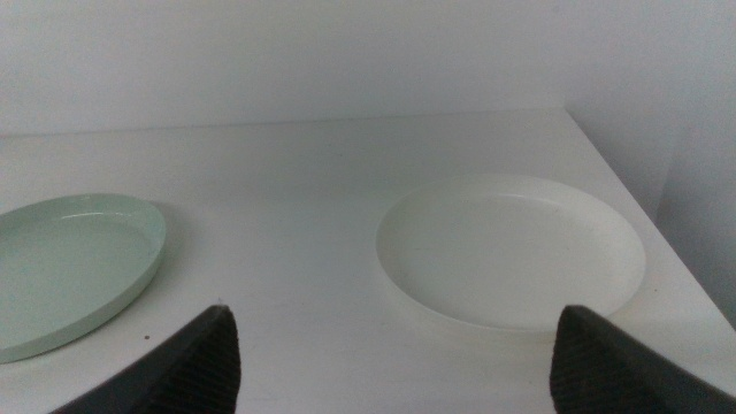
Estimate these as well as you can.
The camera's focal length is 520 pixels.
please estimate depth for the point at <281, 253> 15.9 inches
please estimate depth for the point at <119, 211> 18.2 inches
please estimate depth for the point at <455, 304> 13.4 inches
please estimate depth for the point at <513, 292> 13.6 inches
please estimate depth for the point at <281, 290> 14.5 inches
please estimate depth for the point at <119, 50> 23.3 inches
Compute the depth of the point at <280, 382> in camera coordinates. 11.8 inches
